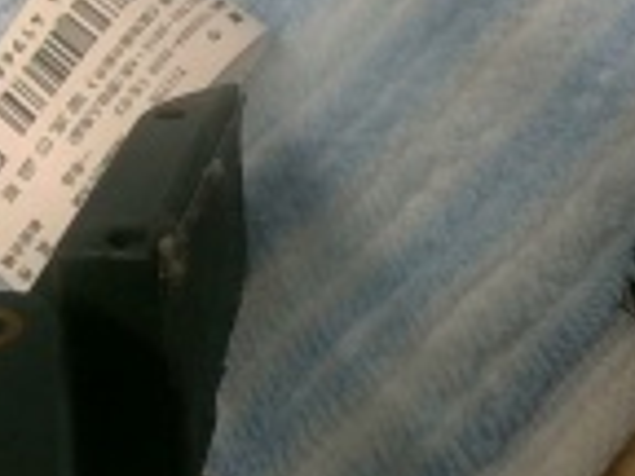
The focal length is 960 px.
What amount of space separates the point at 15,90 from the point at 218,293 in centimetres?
3.8

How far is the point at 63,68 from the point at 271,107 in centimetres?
2.3

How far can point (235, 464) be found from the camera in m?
0.093

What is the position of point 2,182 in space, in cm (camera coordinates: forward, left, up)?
(10.1, 3.3, 0.6)

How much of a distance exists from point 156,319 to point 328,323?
3.1cm

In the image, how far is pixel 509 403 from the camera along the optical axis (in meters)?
0.108

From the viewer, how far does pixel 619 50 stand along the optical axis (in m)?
0.114

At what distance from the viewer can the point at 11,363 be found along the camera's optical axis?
0.216 feet

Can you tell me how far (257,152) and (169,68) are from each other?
0.044 ft

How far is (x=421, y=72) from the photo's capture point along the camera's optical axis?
114mm

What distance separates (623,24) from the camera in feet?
0.386

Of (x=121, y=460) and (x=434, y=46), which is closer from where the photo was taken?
(x=121, y=460)

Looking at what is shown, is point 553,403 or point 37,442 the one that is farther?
point 553,403

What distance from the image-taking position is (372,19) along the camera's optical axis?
0.396 ft

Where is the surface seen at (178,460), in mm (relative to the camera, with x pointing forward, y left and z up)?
(74, 10, -16)

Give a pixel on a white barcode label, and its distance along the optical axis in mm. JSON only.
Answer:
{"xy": [81, 112], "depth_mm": 101}

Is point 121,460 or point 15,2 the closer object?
point 121,460

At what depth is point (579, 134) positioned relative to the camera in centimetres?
10.3
